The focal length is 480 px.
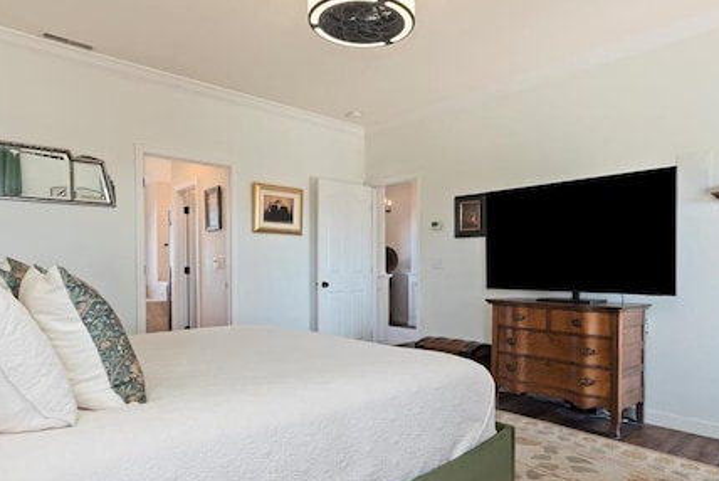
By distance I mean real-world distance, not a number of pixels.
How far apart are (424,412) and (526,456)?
1358 mm

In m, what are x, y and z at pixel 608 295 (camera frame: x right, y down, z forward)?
(1.88, 0.41, 3.50)

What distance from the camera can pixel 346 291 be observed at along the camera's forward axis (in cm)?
534

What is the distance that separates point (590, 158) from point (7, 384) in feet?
12.2

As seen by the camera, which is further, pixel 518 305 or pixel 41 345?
pixel 518 305

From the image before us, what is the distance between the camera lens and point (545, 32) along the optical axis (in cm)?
333

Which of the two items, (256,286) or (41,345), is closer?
(41,345)

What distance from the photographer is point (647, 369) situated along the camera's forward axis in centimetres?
327

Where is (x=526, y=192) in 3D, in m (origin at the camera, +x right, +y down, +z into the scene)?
(1.37, -0.39, 3.90)

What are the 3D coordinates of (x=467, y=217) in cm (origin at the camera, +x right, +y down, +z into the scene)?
(103, -21, 452)

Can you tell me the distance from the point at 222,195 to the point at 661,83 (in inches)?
153

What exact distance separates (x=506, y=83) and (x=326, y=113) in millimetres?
1910

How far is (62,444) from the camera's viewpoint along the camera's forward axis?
1093mm

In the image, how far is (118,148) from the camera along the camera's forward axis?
4.03 meters

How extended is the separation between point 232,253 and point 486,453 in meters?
3.37

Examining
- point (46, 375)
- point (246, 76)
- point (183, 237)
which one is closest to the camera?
point (46, 375)

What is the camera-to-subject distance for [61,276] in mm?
1484

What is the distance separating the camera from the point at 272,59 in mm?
3879

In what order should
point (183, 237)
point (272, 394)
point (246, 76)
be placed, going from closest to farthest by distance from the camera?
point (272, 394) < point (246, 76) < point (183, 237)

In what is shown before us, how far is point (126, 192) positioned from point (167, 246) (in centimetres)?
343

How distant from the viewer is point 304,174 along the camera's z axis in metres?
5.26

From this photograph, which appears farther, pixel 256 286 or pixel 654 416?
pixel 256 286

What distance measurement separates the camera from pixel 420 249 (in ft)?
16.3
